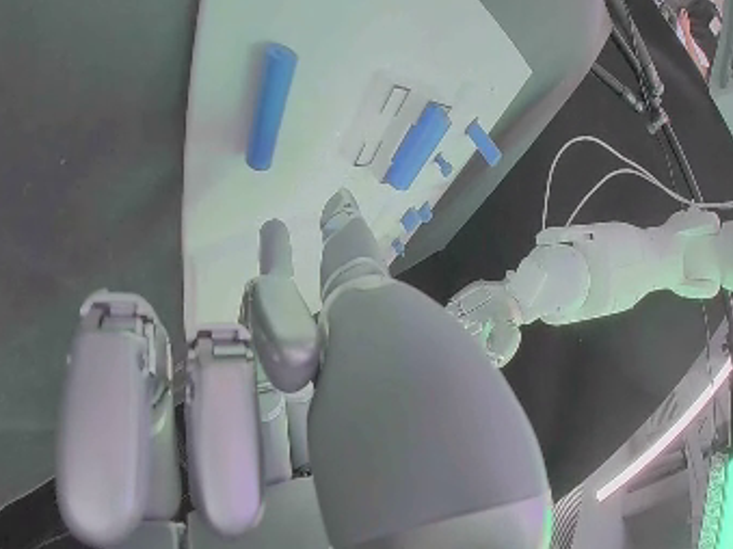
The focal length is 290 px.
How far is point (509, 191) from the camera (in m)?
0.655
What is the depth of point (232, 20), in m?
0.086
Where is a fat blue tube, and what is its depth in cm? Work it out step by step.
Location: (277, 74)
Endpoints: (260, 170), (282, 47)
Span in pixels = √((282 - 260)² + (170 - 47)²) = 125 px
Real span ≈ 4.6 cm
Depth = focal length × real span / span in pixels = 290 × 4.6 / 125 = 10.7 cm
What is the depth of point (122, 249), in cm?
13.1
